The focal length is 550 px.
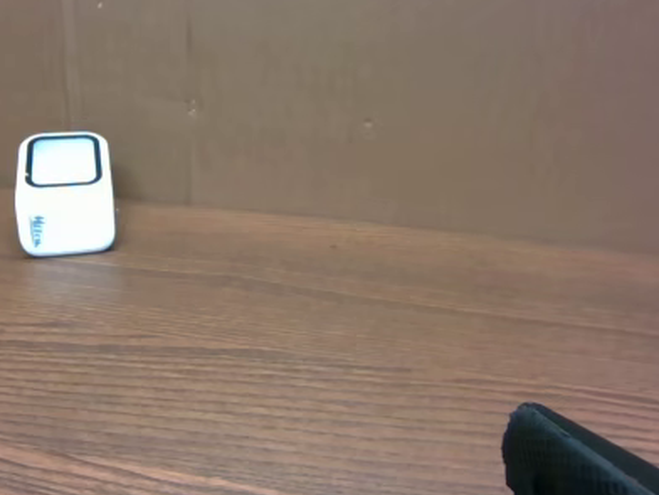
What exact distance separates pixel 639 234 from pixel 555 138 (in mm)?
148

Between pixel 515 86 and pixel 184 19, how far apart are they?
0.34 metres

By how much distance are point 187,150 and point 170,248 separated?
0.14 metres

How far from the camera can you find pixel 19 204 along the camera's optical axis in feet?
1.52

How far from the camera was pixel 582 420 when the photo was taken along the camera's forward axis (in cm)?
39.1

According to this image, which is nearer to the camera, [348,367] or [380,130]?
[348,367]

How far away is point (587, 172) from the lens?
61.2 cm

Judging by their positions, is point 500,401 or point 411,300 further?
point 411,300

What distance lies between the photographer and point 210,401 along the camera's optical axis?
0.35 m

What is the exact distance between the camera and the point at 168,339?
0.41 m

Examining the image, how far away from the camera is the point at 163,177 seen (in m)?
0.62

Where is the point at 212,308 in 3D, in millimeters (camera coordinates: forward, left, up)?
(451, 99, -51)

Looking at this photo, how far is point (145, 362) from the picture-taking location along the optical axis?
37.9 cm

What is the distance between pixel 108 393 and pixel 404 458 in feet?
0.63

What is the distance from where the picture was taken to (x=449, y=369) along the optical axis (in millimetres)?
419

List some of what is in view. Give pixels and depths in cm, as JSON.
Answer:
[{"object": "brown cardboard wall", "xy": [417, 64], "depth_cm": 56.5}, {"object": "scanner", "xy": [66, 194], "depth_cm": 47.8}]

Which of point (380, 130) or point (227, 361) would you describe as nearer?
point (227, 361)

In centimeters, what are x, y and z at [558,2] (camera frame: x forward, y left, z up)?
(53.9, -21.2, 23.0)
